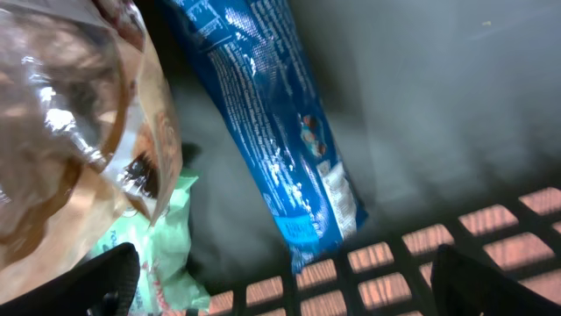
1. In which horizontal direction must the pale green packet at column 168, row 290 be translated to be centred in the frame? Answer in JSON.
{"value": "right"}
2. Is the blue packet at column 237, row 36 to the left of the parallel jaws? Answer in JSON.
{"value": true}
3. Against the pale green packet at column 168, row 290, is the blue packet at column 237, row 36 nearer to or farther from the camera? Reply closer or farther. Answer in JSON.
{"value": "closer"}
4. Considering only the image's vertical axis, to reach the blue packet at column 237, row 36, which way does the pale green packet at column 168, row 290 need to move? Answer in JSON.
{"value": "up"}
